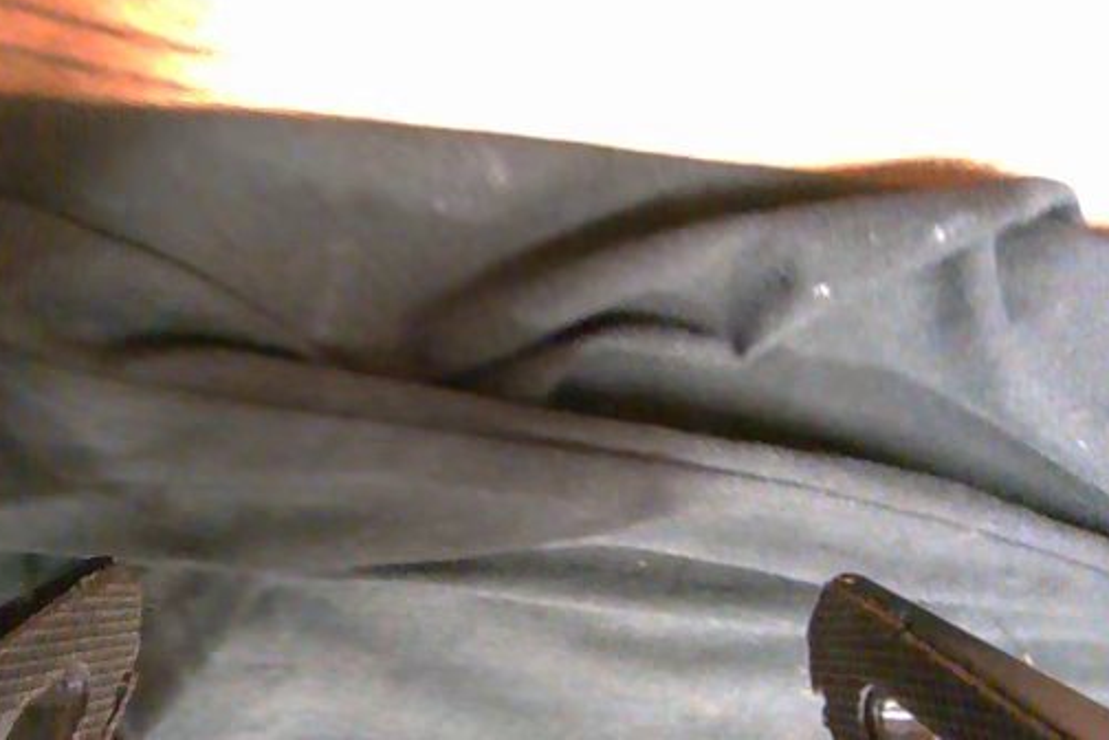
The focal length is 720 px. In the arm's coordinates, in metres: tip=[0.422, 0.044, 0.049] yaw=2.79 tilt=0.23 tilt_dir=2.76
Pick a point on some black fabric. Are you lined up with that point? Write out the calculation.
Black fabric: pixel (485, 399)
Where the gripper would land: (413, 396)
Gap right in the picture ≈ 0.015 m
Gap up in the picture ≈ -0.003 m
Picture right, in the arm's axes = (cos(yaw), sin(yaw)) = (cos(2.79), sin(2.79)) = (-0.939, 0.344)
Picture up, in the arm's axes = (-sin(yaw), cos(yaw)) = (-0.344, -0.939)
Move = gap right × picture right + gap up × picture up = 0.015 × (-0.939, 0.344) + (-0.003) × (-0.344, -0.939) = (-0.013, 0.008) m
Goal = tip + move = (0.422, 0.044) + (-0.013, 0.008) = (0.409, 0.052) m
Distance to move = √((-0.013)² + 0.008²) = 0.015 m
Lined up (within 0.02 m)? 0.015 < 0.02, so yes
